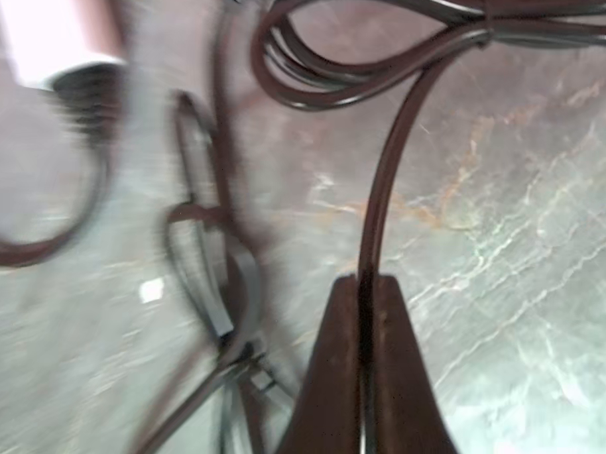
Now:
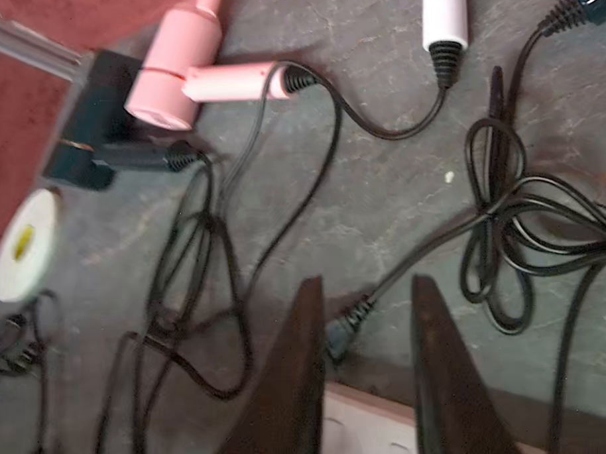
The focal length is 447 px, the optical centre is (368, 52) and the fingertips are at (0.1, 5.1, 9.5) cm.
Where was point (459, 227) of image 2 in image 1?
[199, 389]
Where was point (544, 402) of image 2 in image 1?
out of view
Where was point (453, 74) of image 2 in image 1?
[112, 115]
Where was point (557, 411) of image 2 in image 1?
out of view
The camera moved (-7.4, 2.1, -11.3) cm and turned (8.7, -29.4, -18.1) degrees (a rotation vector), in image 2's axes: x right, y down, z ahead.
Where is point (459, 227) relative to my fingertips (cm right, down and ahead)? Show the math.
Match in image 1: (199, 389)
Lens distortion: small
Corrected for the turn = (199, 389) rotated by (-8.7, 29.4, 18.1) degrees = (321, 423)
Disparity in y = 423 - 227 = 196 px
Pixels from centre = 423 - 52 = 371 px
Depth = (focal length * move down - pixels from centre * move ahead) / disparity = (447 * 2.1 - 371 * (-11.3)) / 196 = (938.7 - (-4192.3)) / 196 = 5131 / 196 = 26.2 cm
Right of the camera ≈ 5.4 cm
Down from the camera ≈ 9.6 cm
From the fingertips = (right, down, depth) - fingertips = (5.4, 9.6, 26.2) - (0.1, 5.1, 9.5) = (5.3, 4.5, 16.7) cm
Would closing now pinch that exact spot? no
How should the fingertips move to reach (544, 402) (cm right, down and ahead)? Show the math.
Match in image 1: out of view, so can't triangulate
Depth ≈ 22.4 cm
Right of the camera ≈ 8.9 cm
Down from the camera ≈ 16.4 cm
From the fingertips = (right, down, depth) - fingertips = (8.9, 16.4, 22.4) - (0.1, 5.1, 9.5) = (8.8, 11.3, 12.9) cm
Would closing now pinch that exact spot? no
